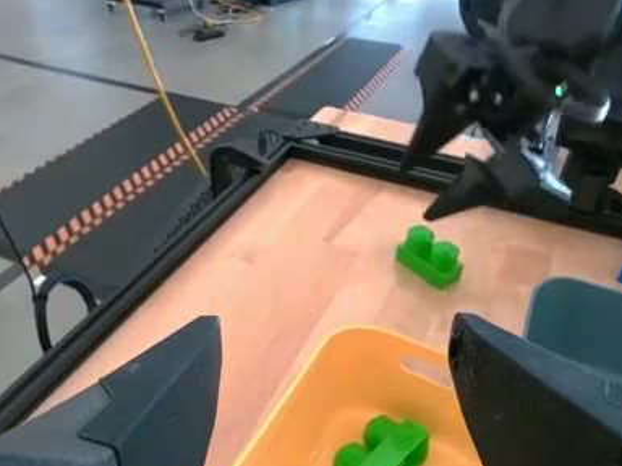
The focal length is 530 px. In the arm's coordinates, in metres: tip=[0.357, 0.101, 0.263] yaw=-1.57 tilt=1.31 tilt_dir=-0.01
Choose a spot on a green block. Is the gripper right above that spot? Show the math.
Green block: at (378, 461)
Spot straight below the gripper: below the image
Offset right in the image: about 0.054 m
Offset up in the image: about 0.127 m
Image right, in the arm's axes = (cos(yaw), sin(yaw)) = (cos(-1.57), sin(-1.57)) = (0.001, -1.000)
Image up, in the arm's axes = (-sin(yaw), cos(yaw)) = (1.000, 0.001)
Move = offset right * image right + offset up * image up = 0.054 * (0.001, -1.000) + 0.127 * (1.000, 0.001) = (0.127, -0.054) m
New position = tip + move = (0.357, 0.101) + (0.127, -0.054) = (0.484, 0.047) m
Distance to move = sqrt(0.127^2 + (-0.054)^2) = 0.138 m
Lined up (within 0.02 m)? 0.138 >= 0.02, so no
